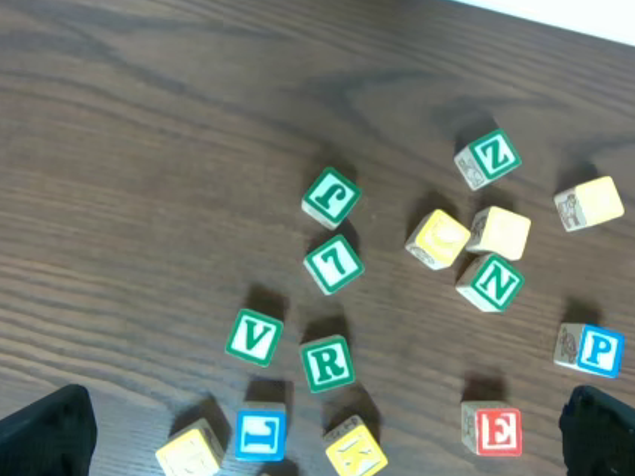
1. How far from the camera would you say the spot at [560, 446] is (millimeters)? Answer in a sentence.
That's 349 millimetres.
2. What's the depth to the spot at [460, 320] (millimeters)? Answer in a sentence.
The depth is 358 millimetres.
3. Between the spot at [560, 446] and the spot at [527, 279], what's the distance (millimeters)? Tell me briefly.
~123 millimetres
